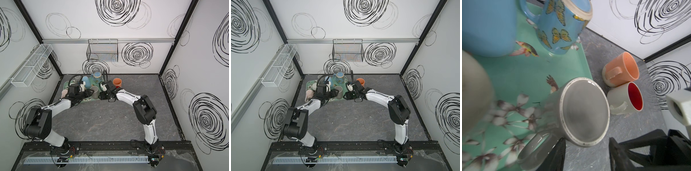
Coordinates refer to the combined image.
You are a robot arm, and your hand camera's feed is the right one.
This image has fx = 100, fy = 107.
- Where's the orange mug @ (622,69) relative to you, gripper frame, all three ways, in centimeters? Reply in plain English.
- About 10.2 cm to the right, 0.7 cm up and 20.0 cm forward.
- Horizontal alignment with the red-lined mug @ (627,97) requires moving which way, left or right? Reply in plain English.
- It's right for the red-lined mug @ (627,97).
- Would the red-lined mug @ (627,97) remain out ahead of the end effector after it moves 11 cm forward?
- Yes
